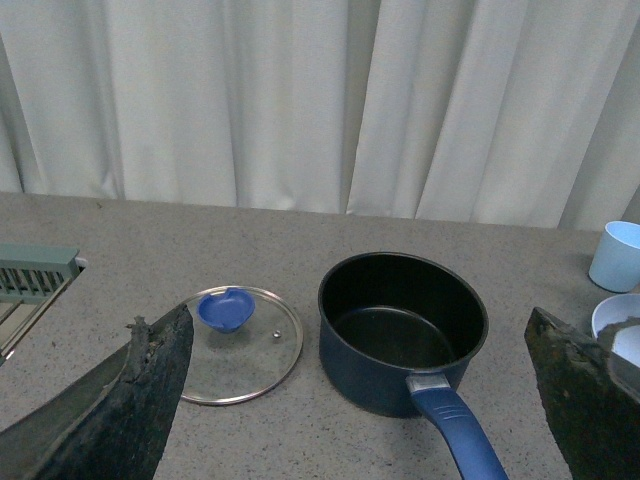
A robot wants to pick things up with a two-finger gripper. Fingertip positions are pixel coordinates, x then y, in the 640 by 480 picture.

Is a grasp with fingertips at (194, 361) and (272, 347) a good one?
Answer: No

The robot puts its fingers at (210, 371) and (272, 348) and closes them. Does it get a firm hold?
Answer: No

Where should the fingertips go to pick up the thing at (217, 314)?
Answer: [[195, 329], [264, 320]]

